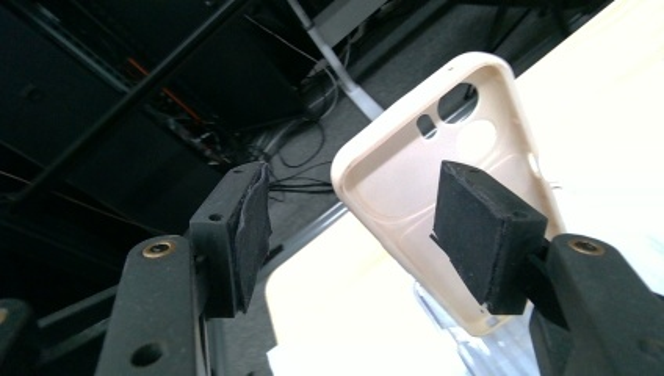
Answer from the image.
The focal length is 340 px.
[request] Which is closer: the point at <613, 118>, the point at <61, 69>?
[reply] The point at <613, 118>
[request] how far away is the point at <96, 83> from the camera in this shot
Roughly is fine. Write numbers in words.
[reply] One hundred two centimetres
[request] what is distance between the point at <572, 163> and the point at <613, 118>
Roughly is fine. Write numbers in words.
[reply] Five centimetres
